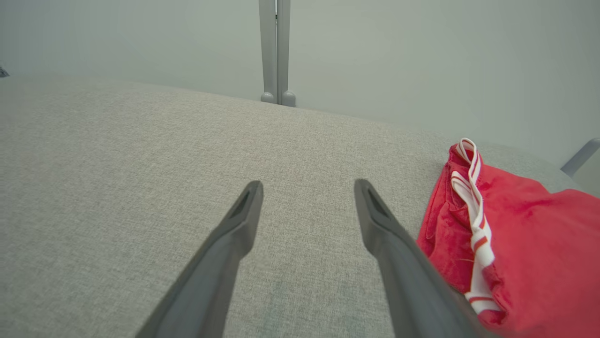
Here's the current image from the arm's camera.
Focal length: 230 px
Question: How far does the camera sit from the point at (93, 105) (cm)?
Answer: 31.9 cm.

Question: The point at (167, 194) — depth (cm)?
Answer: Looks like 20.7 cm.

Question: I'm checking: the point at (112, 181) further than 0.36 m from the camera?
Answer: nope

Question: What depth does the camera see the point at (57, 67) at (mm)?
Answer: Maybe 710 mm.

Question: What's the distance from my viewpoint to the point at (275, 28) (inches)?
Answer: Somewhere near 22.0 in.

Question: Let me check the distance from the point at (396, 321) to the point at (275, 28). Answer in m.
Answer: Close to 0.631 m.

